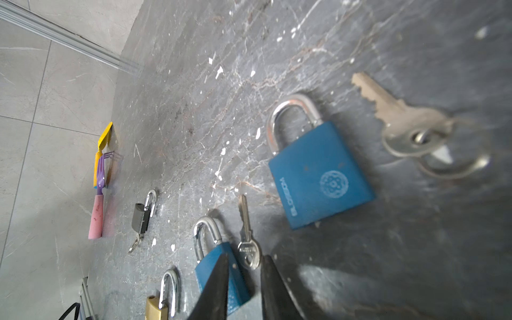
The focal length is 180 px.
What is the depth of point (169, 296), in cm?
17.5
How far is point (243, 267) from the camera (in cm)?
11.6
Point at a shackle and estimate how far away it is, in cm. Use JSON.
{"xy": [299, 100], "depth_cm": 9.2}
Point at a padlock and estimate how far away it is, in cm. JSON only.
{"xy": [322, 186], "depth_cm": 7.3}
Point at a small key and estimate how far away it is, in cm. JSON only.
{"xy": [249, 250], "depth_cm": 11.4}
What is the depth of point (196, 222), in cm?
16.0
